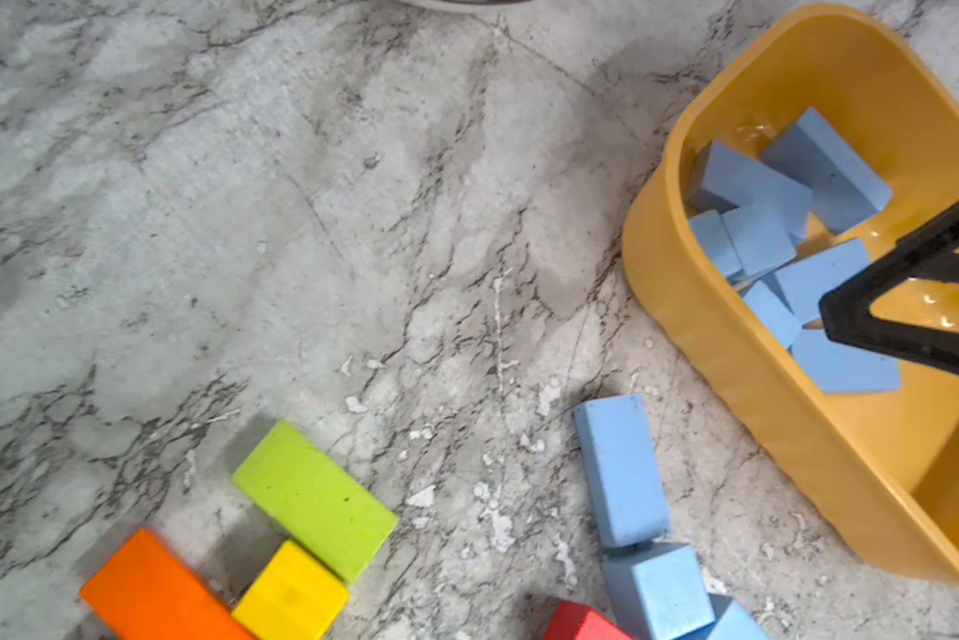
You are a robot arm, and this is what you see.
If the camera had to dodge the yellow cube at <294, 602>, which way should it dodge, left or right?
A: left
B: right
B

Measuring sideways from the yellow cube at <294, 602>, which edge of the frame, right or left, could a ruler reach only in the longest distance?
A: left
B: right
B

